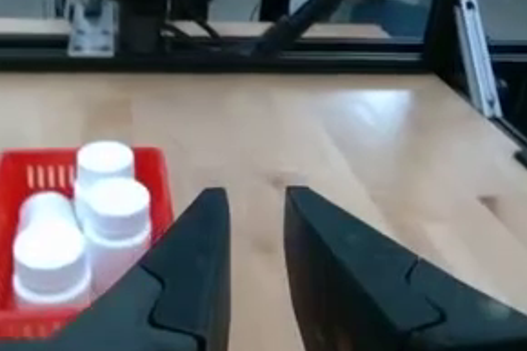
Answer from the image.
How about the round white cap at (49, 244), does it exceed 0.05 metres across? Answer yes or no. No.
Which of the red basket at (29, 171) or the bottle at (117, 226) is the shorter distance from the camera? Looks like the bottle.
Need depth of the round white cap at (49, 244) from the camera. Close to 0.303 metres.
